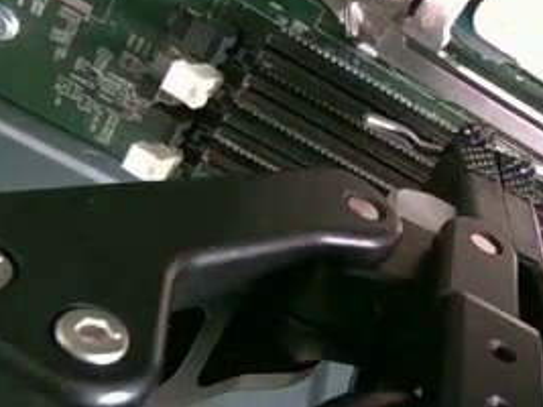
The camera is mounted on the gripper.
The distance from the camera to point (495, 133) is 17.2 cm.
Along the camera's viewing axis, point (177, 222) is 9.4 cm out.
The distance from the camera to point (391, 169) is 18.0 cm.
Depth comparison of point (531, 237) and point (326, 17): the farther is point (326, 17).
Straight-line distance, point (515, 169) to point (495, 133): 2.4 cm.
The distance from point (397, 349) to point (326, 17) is 8.4 cm.
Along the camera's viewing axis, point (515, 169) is 15.0 cm out.
